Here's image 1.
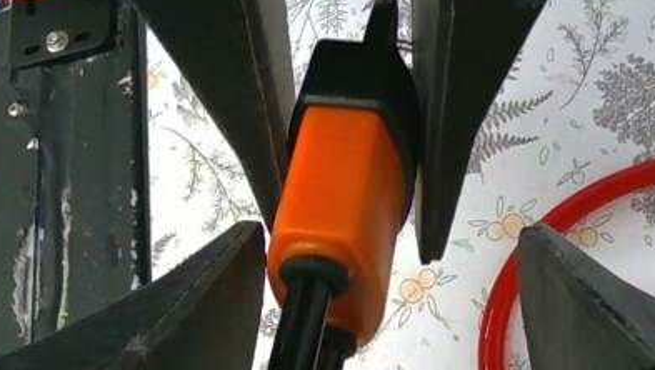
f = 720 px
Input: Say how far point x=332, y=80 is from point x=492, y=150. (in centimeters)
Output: ~26.2 cm.
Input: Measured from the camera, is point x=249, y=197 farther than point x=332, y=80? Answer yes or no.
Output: Yes.
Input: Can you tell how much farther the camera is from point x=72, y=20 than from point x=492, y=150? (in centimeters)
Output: ~9.7 cm.
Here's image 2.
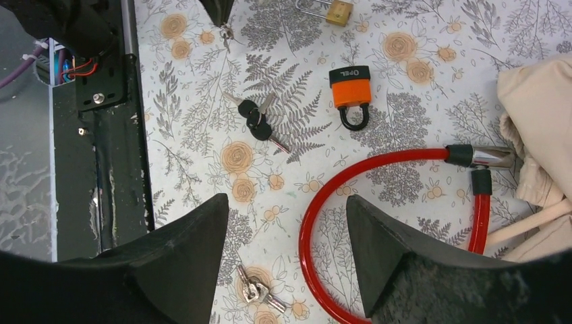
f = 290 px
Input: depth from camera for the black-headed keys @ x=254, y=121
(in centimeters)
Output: ~34.6 cm.
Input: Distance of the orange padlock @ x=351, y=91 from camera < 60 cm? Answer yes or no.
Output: Yes.
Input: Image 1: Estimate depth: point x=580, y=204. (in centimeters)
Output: ~34.4 cm.
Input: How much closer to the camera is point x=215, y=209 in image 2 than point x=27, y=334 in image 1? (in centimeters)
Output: 28.8 cm.
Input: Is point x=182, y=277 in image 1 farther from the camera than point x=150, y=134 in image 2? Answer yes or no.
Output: No.
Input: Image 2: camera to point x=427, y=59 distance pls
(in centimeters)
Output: ~34.4 cm.
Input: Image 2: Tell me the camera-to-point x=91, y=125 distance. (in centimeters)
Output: ~38.3 cm.
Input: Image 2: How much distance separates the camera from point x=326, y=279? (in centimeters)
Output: ~31.0 cm.
